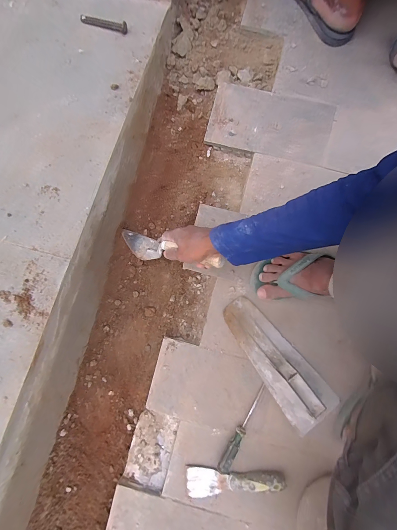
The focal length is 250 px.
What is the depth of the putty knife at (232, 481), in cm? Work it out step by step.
Edge pixels: (186, 482), (285, 482)
Physical size across the line of sight ~ 19.6 cm
Size in the image = 285 - 186 = 99 px
Distance from the camera = focal length * physical size / size in the image = 250 * 19.6 / 99 = 49.5 cm
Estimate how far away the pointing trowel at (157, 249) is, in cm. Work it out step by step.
Edge pixels: (122, 237), (223, 264)
Physical size across the line of sight ~ 21.7 cm
Size in the image = sqrt((223 - 122)**2 + (264 - 237)**2) = 105 px
Distance from the camera = focal length * physical size / size in the image = 250 * 21.7 / 105 = 51.7 cm
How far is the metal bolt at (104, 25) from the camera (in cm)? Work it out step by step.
Edge pixels: (80, 16), (128, 29)
Physical size across the line of sight ~ 10.5 cm
Size in the image = sqrt((128 - 80)**2 + (29 - 16)**2) = 50 px
Distance from the camera = focal length * physical size / size in the image = 250 * 10.5 / 50 = 52.5 cm
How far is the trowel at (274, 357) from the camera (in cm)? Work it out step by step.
Edge pixels: (225, 306), (322, 419)
Physical size across the line of sight ~ 30.2 cm
Size in the image = sqrt((322 - 225)**2 + (419 - 306)**2) = 149 px
Distance from the camera = focal length * physical size / size in the image = 250 * 30.2 / 149 = 50.7 cm
